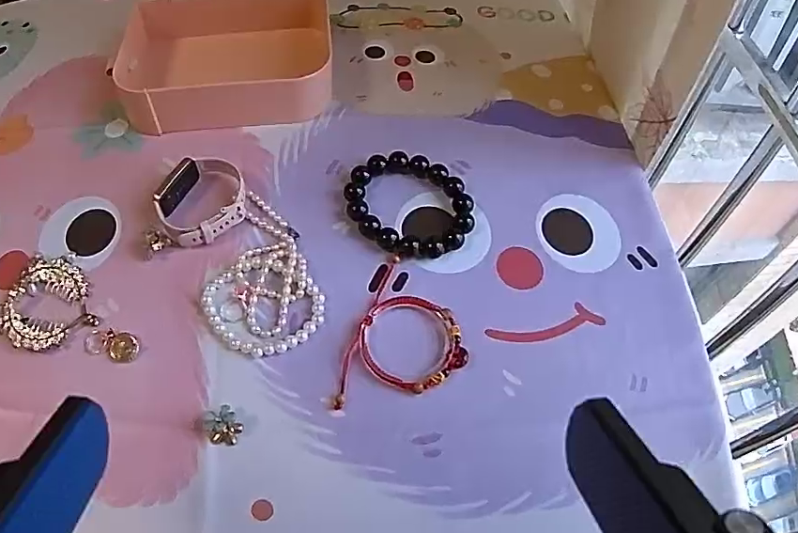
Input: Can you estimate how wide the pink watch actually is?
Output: Around 67 mm, I'd say.
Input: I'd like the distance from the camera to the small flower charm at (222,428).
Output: 319 mm.
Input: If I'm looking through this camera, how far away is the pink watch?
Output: It's about 400 mm away.
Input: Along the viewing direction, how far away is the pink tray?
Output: That's 495 mm.
